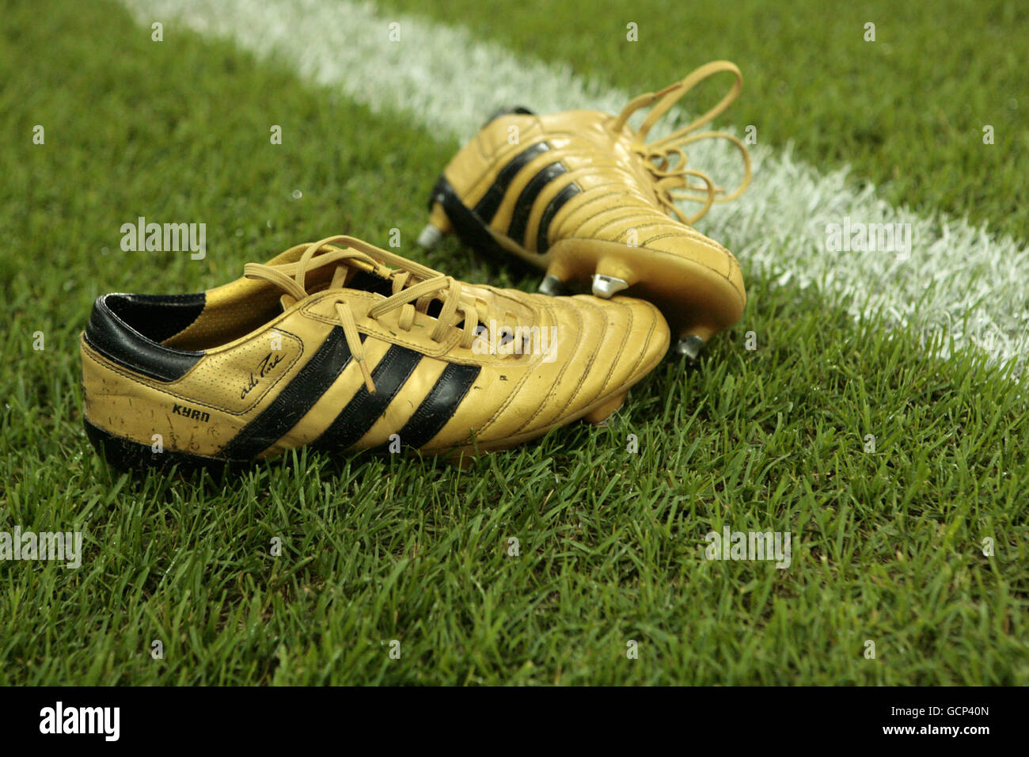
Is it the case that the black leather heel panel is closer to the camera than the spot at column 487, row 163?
yes
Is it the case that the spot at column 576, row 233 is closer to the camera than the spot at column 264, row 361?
no
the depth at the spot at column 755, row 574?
approximately 476 mm
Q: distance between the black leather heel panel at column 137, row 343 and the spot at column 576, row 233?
approximately 245 mm
